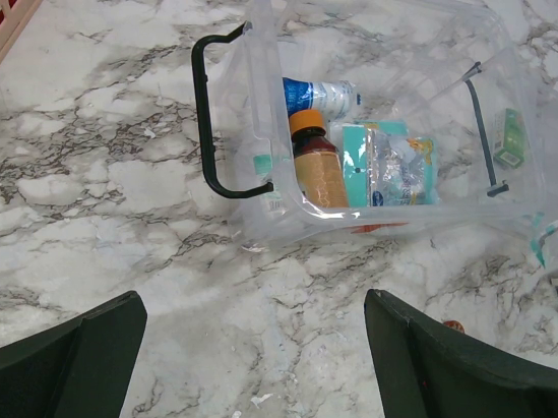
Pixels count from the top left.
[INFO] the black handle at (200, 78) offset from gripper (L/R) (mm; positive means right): -36
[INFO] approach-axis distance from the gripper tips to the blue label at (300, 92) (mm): 228
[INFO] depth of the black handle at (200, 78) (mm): 246
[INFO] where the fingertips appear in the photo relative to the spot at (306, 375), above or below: above
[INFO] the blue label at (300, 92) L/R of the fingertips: right
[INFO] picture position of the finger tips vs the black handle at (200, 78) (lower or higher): lower
